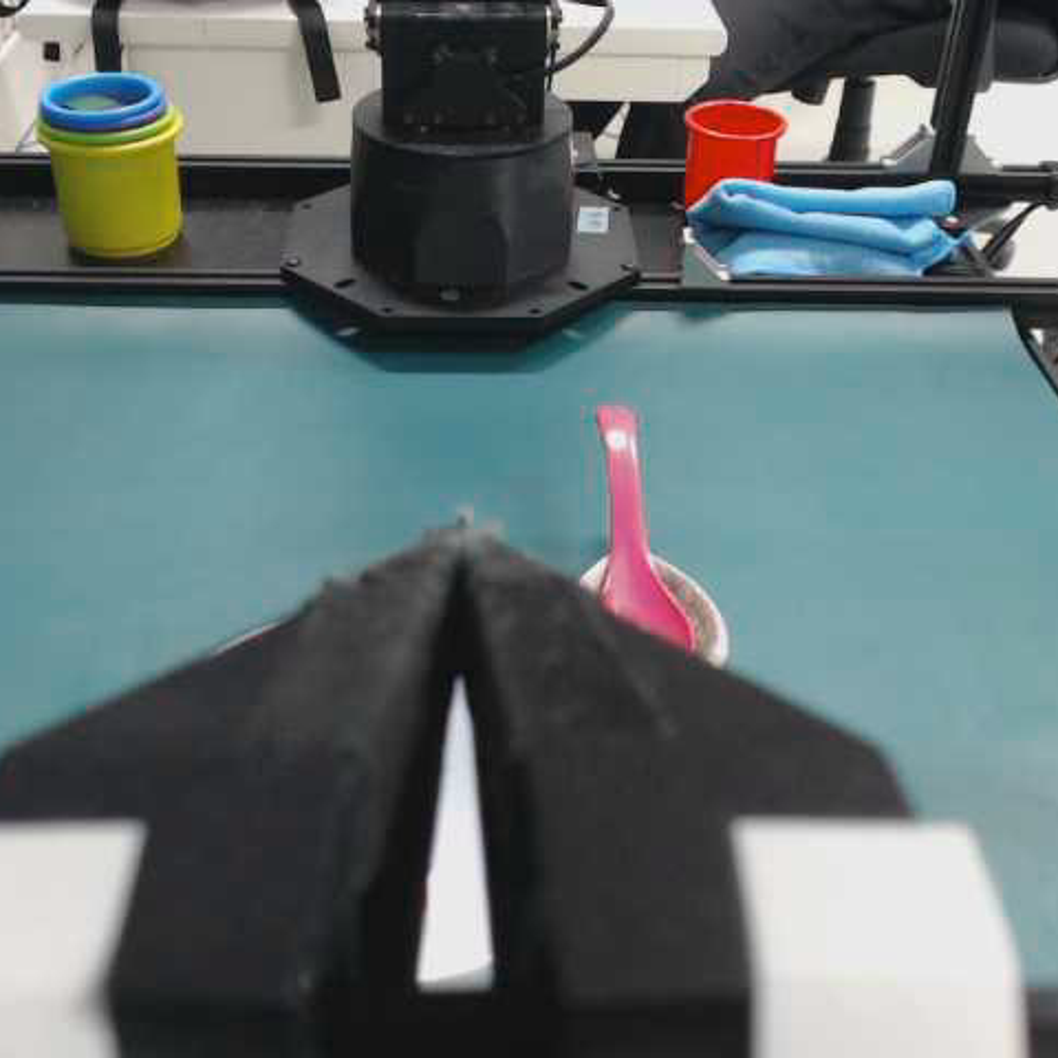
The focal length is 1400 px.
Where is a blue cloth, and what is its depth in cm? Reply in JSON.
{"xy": [827, 228], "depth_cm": 86.7}
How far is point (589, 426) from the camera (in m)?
0.71
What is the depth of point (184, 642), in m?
0.56
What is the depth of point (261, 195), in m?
0.93
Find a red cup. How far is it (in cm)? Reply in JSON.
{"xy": [732, 146], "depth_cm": 89.0}
